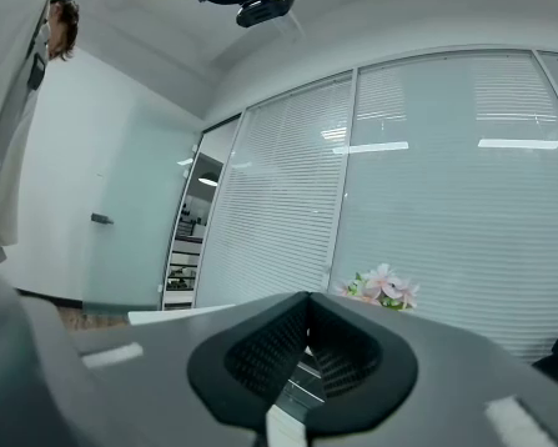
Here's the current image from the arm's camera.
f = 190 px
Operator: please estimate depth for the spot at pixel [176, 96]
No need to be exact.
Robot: 213 centimeters, roughly.
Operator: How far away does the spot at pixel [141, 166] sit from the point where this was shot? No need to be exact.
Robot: 200 centimeters from the camera.
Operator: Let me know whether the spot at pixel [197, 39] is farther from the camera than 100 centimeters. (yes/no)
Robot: Yes
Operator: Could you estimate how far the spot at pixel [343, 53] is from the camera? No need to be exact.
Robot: Somewhere near 98 centimeters.
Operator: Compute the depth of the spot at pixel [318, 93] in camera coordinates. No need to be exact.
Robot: Maybe 109 centimeters.
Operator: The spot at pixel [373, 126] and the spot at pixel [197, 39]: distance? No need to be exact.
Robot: It comes to 286 centimeters.
